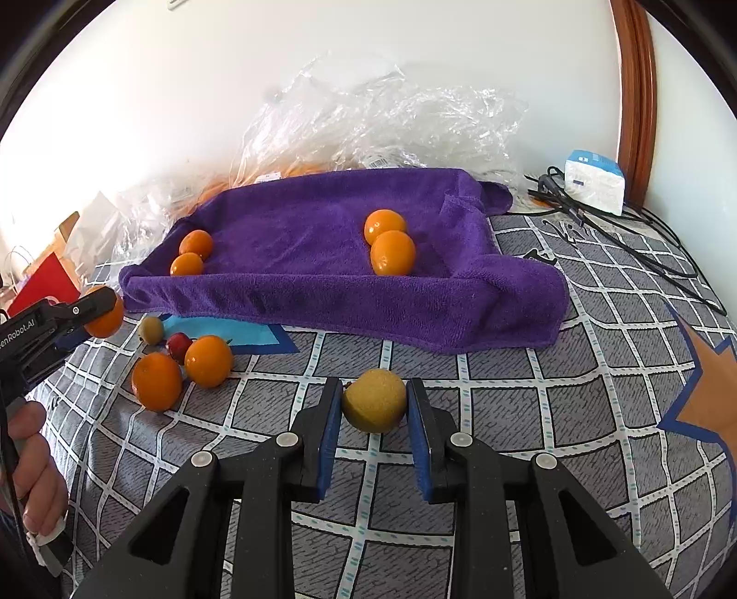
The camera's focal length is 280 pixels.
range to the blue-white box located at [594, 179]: 10 in
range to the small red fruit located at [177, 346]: 6 in
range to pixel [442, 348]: 6 in
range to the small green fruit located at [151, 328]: 7 in
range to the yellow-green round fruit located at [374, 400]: 4 in
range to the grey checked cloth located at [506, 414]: 5 in
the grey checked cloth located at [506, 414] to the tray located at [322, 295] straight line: 5 in
